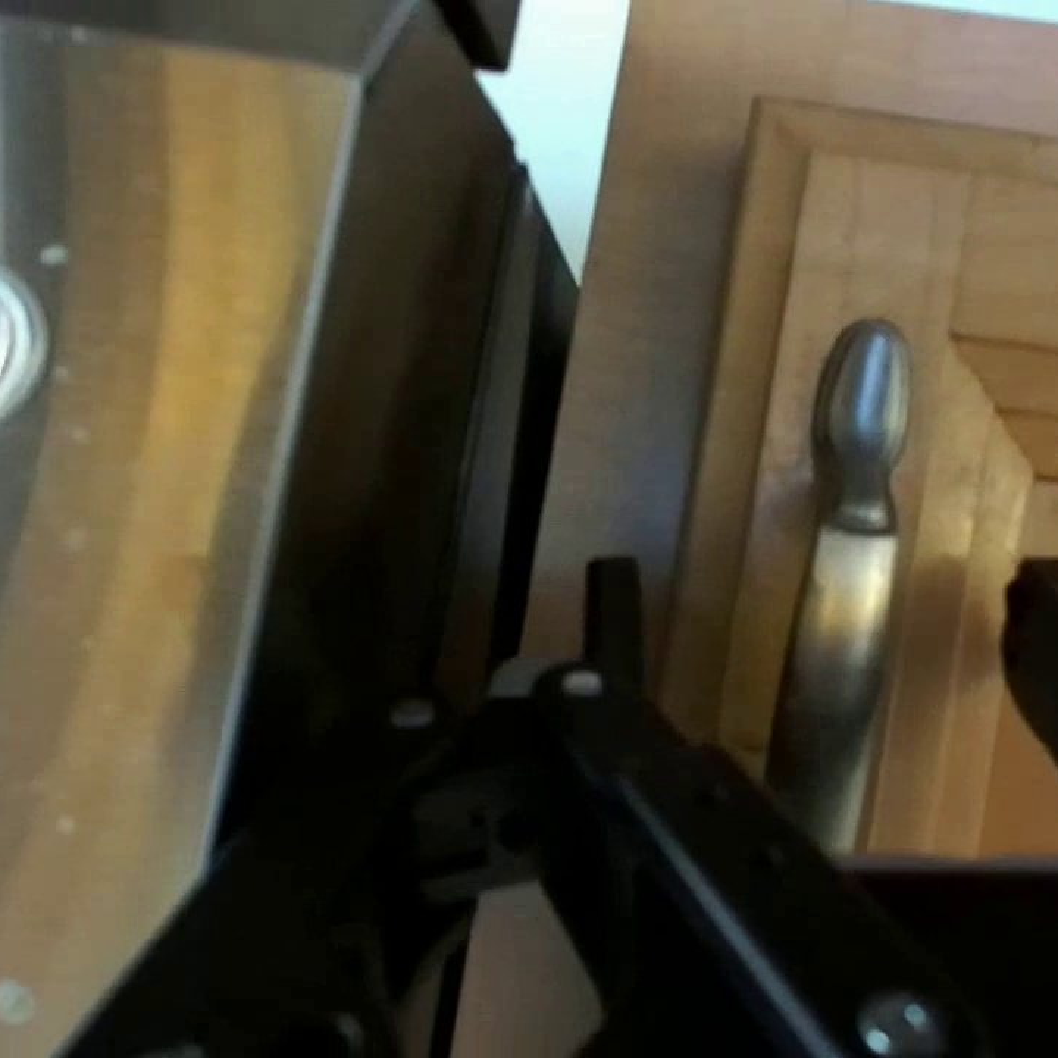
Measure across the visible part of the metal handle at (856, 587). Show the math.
Actual span ≈ 1.2 cm
Endpoints: (803, 580), (892, 593)
Span in the image = sqrt((892 - 803)^2 + (593 - 580)^2) = 90 px
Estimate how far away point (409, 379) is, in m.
0.13
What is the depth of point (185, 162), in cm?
10.4
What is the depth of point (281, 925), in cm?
8.6
